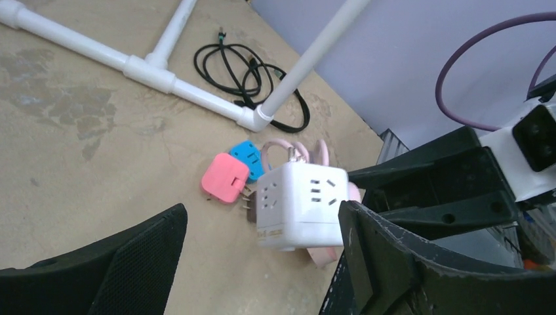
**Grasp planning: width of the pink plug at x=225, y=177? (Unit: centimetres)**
~5.8 centimetres.

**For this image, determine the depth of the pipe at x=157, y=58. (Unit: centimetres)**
~42.5 centimetres.

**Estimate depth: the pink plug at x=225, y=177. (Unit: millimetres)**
~401 millimetres.

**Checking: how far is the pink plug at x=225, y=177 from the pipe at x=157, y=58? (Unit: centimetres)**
~21.1 centimetres.

